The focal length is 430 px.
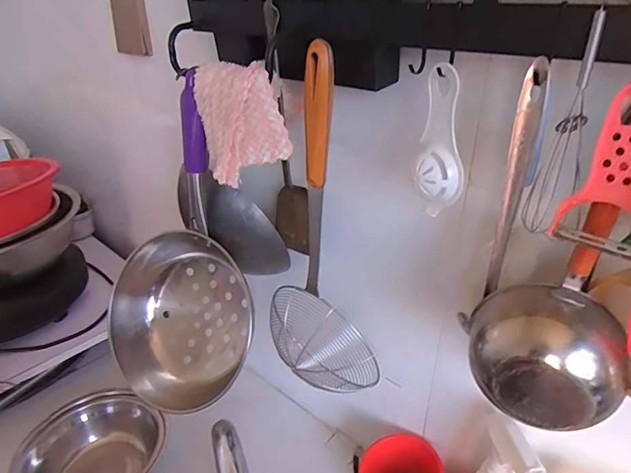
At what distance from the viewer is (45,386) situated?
82.4 cm

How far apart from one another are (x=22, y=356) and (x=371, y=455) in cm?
60.4

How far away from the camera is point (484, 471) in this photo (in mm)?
465

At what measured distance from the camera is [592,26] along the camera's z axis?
0.254 m

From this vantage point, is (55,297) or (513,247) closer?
(513,247)

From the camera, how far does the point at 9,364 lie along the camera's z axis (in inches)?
28.62

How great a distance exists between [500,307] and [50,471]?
667mm

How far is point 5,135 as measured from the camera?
94.2 cm

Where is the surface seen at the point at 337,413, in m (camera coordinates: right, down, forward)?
(0.039, 0.311, 0.759)

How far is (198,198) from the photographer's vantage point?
0.514 metres

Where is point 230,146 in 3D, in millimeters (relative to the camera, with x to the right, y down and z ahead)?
(-81, -87, 416)

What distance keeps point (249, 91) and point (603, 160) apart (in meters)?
0.288

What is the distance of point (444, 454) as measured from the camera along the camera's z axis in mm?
556

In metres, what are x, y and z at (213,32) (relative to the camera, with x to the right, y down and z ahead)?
(-0.118, -0.237, 0.503)

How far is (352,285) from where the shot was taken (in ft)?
1.739

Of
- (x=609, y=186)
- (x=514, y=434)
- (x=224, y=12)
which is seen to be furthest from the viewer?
(x=224, y=12)

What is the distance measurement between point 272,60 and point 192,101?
115 millimetres

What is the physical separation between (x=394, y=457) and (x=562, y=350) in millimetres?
350

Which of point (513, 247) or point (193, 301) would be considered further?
point (193, 301)

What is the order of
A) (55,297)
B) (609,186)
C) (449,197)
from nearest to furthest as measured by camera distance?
(609,186) < (449,197) < (55,297)

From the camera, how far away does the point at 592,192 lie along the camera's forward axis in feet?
0.871

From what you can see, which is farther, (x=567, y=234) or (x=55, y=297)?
(x=55, y=297)

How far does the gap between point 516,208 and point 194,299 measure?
0.442 m
